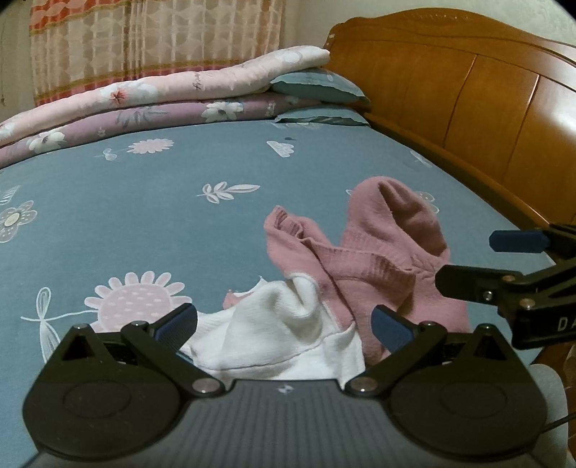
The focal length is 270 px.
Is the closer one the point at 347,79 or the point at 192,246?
the point at 192,246

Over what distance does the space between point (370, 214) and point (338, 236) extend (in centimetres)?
18.8

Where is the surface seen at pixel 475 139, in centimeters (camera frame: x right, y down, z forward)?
(58.3, -32.2, 62.8)

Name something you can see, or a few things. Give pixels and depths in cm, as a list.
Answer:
- crumpled pink knit sweater (378, 259): 19.5 cm
- blue flowered bedsheet (144, 216): 41.9 cm
- white garment (274, 335): 18.1 cm
- wooden headboard (468, 90): 61.3 cm

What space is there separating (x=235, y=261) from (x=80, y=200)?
0.390 metres

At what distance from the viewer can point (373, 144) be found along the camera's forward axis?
2.818 ft

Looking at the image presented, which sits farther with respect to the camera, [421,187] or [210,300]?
[421,187]

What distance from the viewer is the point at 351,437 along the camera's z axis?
1.69 inches

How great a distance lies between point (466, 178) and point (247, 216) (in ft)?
2.231

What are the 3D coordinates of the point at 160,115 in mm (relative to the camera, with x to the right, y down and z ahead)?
(-455, -468, 826)

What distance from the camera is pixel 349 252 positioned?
20.1 cm

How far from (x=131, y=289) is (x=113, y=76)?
2290 millimetres

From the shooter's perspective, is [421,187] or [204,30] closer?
[421,187]

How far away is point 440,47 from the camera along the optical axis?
673 mm

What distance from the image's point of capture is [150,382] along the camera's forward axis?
0.056 meters

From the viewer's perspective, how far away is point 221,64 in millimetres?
1891

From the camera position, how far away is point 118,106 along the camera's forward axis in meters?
0.767

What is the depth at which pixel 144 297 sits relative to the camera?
0.293 m
